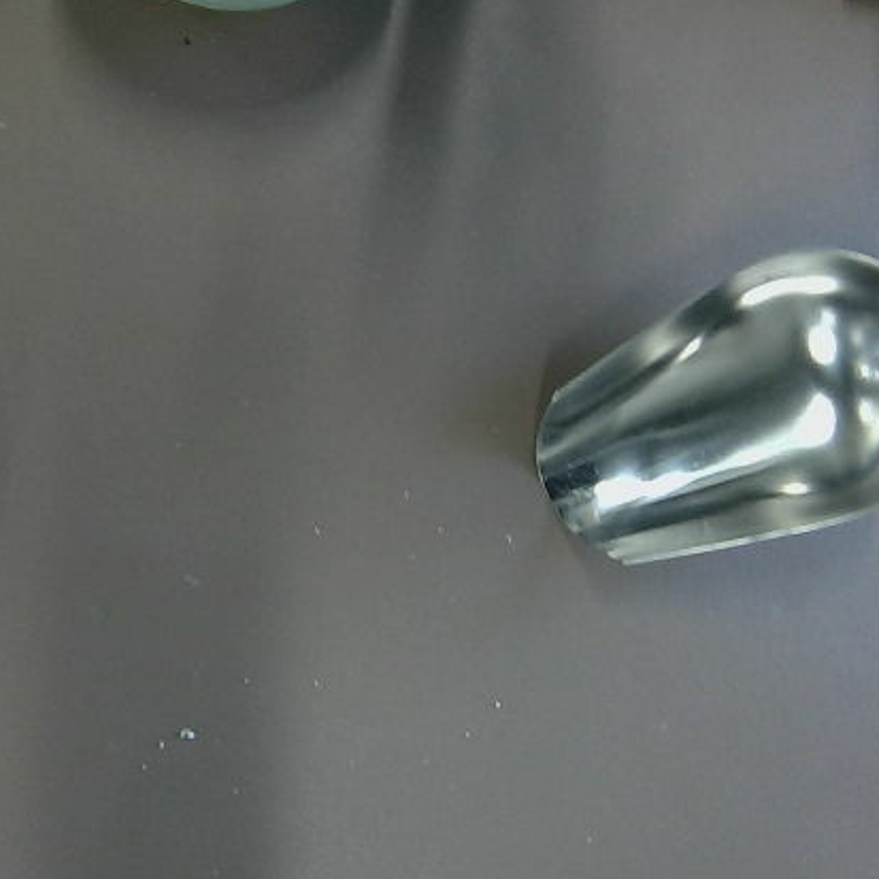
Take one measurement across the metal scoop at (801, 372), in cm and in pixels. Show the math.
True size ≈ 9.9 cm
Edges: (777, 259), (833, 521)
Apparent size = sqrt((833 - 777)^2 + (521 - 259)^2) = 268 px
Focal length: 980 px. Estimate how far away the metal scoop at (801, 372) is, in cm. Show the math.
Depth = focal length * true size / apparent size = 980 * 9.9 / 268 = 36.2 cm
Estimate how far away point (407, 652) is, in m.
0.383
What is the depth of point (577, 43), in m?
0.404
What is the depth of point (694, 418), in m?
0.369
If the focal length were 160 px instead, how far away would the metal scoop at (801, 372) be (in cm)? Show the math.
Depth = focal length * true size / apparent size = 160 * 9.9 / 268 = 5.9 cm
